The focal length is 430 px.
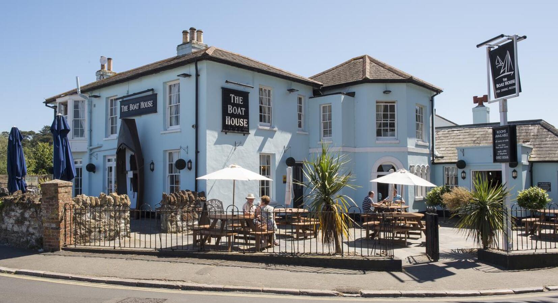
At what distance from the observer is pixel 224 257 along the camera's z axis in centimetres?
1060

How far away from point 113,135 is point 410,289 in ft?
53.6

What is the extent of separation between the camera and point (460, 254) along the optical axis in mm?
11570

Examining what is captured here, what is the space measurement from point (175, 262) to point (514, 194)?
1541 cm

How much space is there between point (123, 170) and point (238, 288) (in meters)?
12.5

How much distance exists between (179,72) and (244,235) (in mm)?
8989

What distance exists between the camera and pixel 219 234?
10914mm

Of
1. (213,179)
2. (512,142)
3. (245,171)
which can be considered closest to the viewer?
(512,142)

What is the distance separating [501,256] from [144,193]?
13.9 m

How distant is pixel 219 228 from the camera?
39.7 feet

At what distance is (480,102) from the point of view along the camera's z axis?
95.9 ft

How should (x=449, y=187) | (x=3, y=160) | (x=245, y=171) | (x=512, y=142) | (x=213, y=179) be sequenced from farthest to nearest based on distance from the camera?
(x=3, y=160), (x=449, y=187), (x=213, y=179), (x=245, y=171), (x=512, y=142)

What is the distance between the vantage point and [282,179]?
766 inches

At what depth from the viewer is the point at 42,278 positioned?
30.4 ft

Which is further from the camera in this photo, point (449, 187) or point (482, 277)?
point (449, 187)

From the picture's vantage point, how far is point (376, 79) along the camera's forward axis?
19.7 m

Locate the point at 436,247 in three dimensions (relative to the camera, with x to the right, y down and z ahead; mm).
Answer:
(3826, 2336, 10477)

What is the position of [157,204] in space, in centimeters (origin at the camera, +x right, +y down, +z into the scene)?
(-501, 218, 1773)

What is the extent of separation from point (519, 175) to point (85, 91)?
21019 mm

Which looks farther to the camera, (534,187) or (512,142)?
(534,187)

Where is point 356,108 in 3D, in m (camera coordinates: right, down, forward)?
(3.66, -2.04, 20.33)

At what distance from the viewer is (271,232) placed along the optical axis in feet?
37.4

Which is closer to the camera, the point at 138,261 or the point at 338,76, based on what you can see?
the point at 138,261
